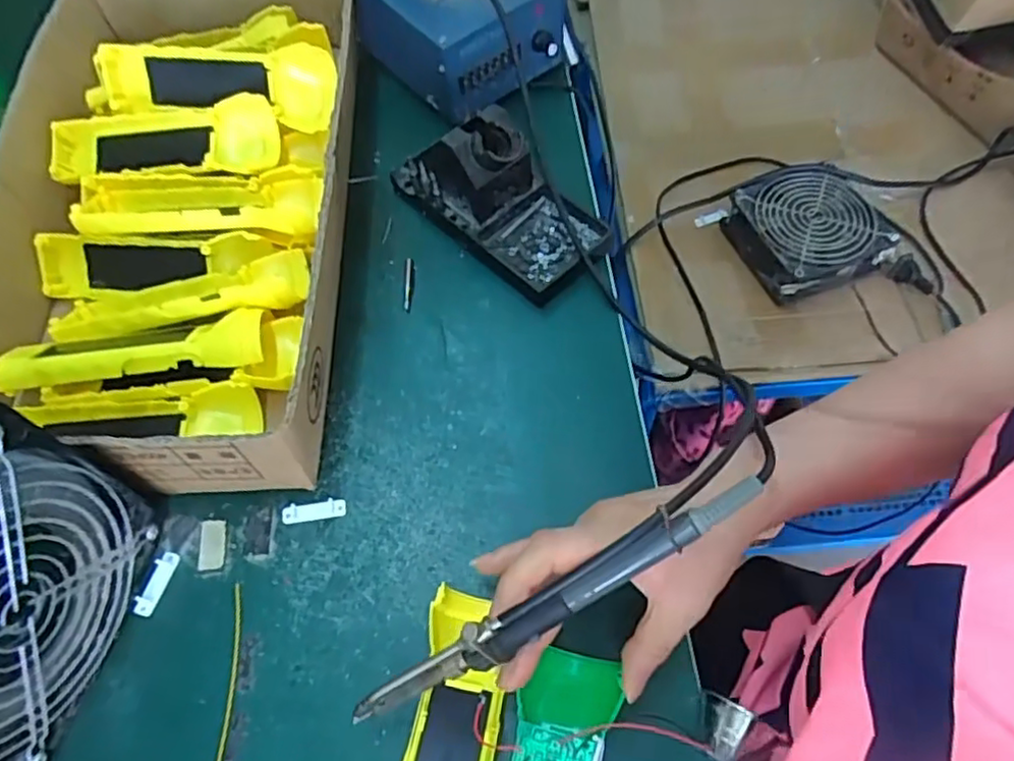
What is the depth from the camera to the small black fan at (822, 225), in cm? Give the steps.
Opposite edges: (737, 255), (877, 209)
Real size parallel to the image plane ≈ 14.6 cm
Size in pixels = sqrt((877 - 737)^2 + (255 - 209)^2) = 147 px
Focal length ≈ 670 px
Distance from the camera = focal length * real size / size in pixels = 670 * 14.6 / 147 = 66.5 cm
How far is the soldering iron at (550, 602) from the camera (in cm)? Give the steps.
Opposite edges: (354, 723), (760, 481)
Real size parallel to the image plane ≈ 20.4 cm
Size in pixels = sqrt((760 - 354)^2 + (723 - 481)^2) = 473 px
Distance from the camera = focal length * real size / size in pixels = 670 * 20.4 / 473 = 28.9 cm
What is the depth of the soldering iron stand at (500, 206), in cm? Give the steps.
Opposite edges: (440, 137), (564, 286)
Real size parallel to the image plane ≈ 13.2 cm
Size in pixels = sqrt((564 - 440)^2 + (286 - 137)^2) = 194 px
Distance from the camera = focal length * real size / size in pixels = 670 * 13.2 / 194 = 45.6 cm
